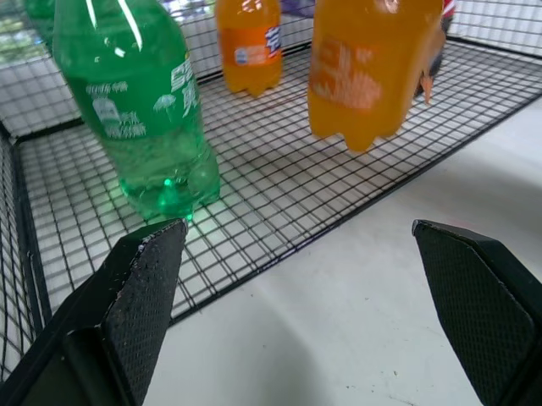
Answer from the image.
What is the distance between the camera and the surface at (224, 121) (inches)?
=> approx. 12.4 inches
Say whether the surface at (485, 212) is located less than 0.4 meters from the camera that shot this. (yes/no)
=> yes
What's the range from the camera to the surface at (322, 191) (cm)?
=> approx. 23.0 centimeters
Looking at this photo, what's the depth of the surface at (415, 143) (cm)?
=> approx. 26.0 centimeters
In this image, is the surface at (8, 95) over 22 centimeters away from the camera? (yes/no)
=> yes
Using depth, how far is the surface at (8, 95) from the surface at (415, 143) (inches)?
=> approx. 15.1 inches
